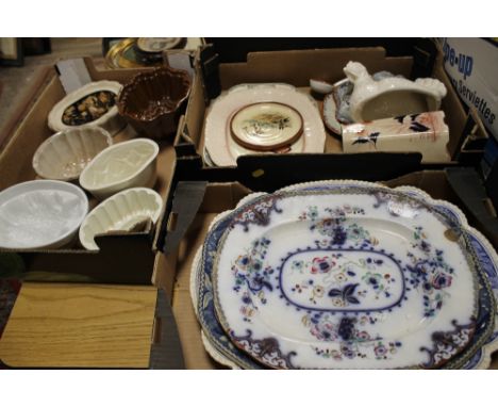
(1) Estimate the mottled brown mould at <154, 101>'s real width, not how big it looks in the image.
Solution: Maybe 0.16 m.
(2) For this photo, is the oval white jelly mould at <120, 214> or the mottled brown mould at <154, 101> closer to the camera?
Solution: The oval white jelly mould is in front.
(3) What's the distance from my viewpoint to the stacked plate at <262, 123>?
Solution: 1.19 m.
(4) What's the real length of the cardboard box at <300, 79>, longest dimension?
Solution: Probably 0.55 m.
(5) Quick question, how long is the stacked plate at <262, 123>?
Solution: 0.23 m.
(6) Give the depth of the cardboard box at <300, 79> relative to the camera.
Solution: About 1.32 m from the camera.
